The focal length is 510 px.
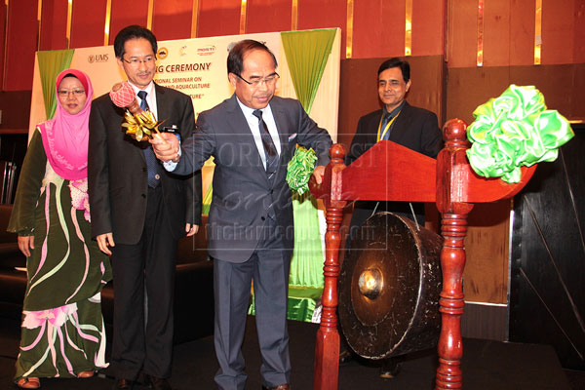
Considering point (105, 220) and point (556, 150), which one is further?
point (105, 220)

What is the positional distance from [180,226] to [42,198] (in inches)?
33.0

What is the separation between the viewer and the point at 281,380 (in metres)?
2.21

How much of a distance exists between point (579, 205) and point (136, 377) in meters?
3.52

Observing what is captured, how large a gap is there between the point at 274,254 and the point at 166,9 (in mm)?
4289

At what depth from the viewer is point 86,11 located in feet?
19.6

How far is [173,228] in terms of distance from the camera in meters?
2.54

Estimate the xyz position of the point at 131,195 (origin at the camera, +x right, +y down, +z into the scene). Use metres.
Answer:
(-0.79, 0.00, 2.48)

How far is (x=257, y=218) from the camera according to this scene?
221cm

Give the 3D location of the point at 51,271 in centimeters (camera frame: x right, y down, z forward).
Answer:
(-132, 42, 275)

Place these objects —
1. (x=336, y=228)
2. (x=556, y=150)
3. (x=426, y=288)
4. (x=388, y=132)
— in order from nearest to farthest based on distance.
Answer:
(x=556, y=150) < (x=426, y=288) < (x=336, y=228) < (x=388, y=132)

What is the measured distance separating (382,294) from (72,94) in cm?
202

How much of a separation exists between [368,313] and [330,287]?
0.23 m

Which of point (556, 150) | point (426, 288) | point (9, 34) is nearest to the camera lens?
point (556, 150)

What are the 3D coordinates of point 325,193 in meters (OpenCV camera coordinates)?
(0.14, -0.01, 2.12)

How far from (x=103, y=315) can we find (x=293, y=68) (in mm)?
2797

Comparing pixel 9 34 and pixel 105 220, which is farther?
pixel 9 34

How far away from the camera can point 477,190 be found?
148 cm

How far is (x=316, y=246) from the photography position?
4574 millimetres

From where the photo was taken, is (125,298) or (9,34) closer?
(125,298)

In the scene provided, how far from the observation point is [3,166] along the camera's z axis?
6.34 meters

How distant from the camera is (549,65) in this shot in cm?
423

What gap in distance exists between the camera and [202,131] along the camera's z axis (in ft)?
7.22
